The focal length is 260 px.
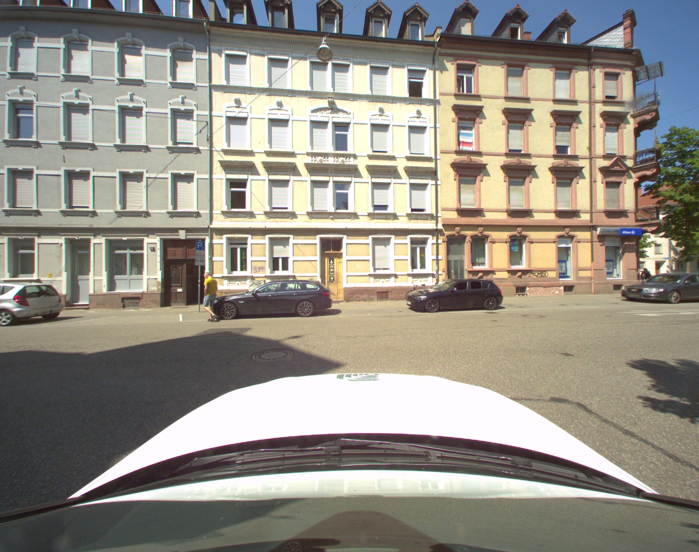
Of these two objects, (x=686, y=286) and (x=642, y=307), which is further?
(x=686, y=286)

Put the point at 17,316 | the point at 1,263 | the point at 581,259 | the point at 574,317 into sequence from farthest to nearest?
the point at 581,259
the point at 1,263
the point at 17,316
the point at 574,317

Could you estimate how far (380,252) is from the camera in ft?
52.5

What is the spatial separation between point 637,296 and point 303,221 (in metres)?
17.9

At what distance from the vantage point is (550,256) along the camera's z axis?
55.6 feet

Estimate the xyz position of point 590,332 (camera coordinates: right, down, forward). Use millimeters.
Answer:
(5774, 1411, 6403)

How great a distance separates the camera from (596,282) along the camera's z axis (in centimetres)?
1696

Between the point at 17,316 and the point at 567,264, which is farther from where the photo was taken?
the point at 567,264

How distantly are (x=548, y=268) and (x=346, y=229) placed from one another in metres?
13.2

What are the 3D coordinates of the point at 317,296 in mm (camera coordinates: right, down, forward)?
(-1498, 899, 10619)

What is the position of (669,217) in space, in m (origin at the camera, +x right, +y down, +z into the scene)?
(23.27, -4.11, 19.31)

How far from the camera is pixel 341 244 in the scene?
18175 mm

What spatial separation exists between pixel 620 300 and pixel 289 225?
1824 cm

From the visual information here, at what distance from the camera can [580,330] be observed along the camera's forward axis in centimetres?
667

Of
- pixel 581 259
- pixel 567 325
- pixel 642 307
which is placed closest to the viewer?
pixel 567 325

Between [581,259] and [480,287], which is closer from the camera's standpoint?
[480,287]

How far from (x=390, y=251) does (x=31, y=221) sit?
63.6 ft

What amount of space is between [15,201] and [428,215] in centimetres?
2257

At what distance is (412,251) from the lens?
16.7 m

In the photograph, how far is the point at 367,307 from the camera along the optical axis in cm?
1304

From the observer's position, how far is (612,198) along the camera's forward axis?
1746cm

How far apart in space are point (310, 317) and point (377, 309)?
3.32 meters

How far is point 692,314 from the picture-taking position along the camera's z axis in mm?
8960
